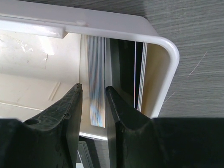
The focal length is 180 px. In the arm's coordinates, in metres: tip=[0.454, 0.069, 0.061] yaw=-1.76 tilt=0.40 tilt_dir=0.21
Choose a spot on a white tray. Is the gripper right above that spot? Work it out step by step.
White tray: at (1, 24)
Where the gripper would land: (92, 87)
Offset right in the image ≈ -0.052 m
Offset up in the image ≈ 0.056 m
Image right, in the arm's axes = (cos(yaw), sin(yaw)) = (cos(-1.76), sin(-1.76)) = (-0.188, -0.982)
Image up, in the arm's axes = (-sin(yaw), cos(yaw)) = (0.982, -0.188)
Move = offset right * image right + offset up * image up = -0.052 * (-0.188, -0.982) + 0.056 * (0.982, -0.188) = (0.065, 0.041) m
Target = tip + move = (0.454, 0.069) + (0.065, 0.041) = (0.519, 0.110) m
Distance to move = sqrt(0.065^2 + 0.041^2) = 0.077 m
Lined up (within 0.02 m)? 0.077 >= 0.02, so no
